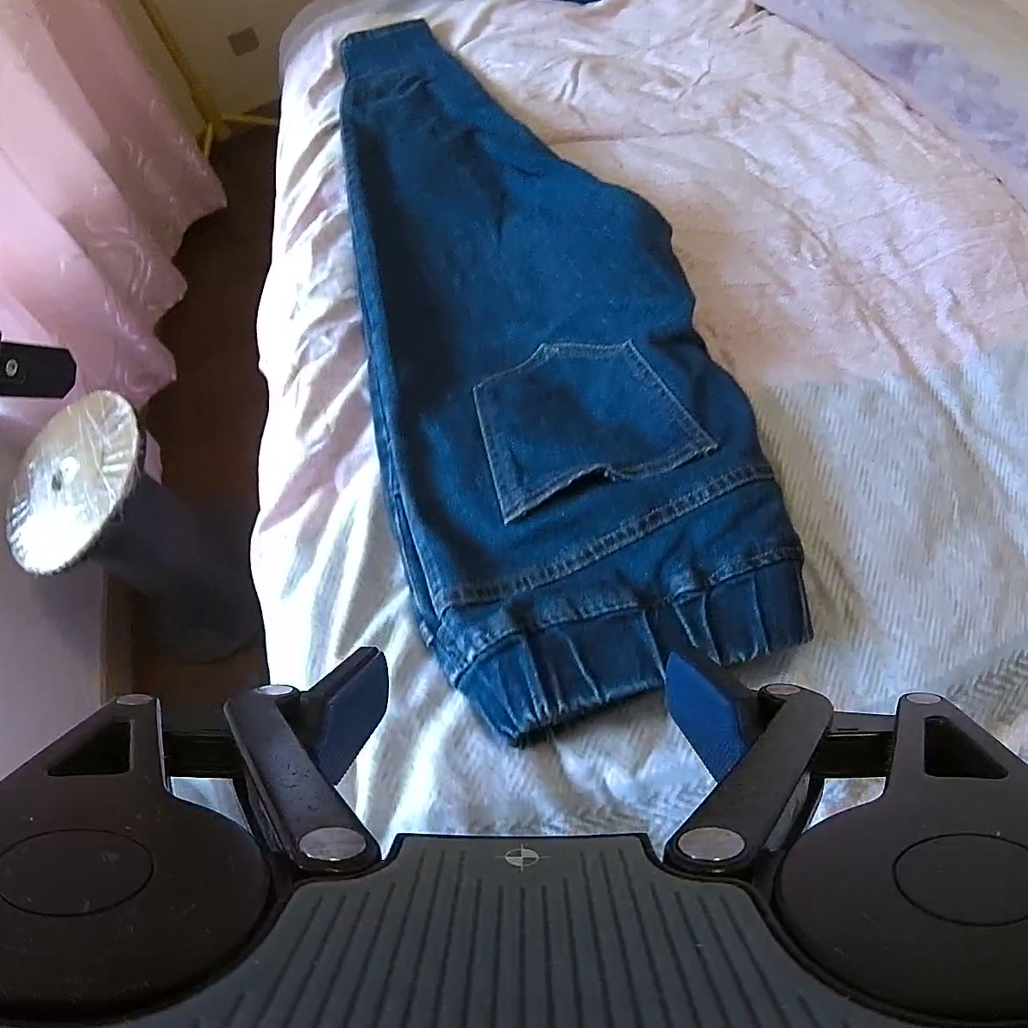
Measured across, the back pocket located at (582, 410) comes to 0.111 meters.
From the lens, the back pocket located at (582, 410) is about 0.374 meters away.
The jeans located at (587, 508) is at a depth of 0.334 meters.
